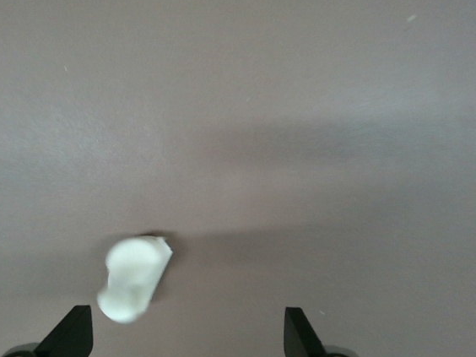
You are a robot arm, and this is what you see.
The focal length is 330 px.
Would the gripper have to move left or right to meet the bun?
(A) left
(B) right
A
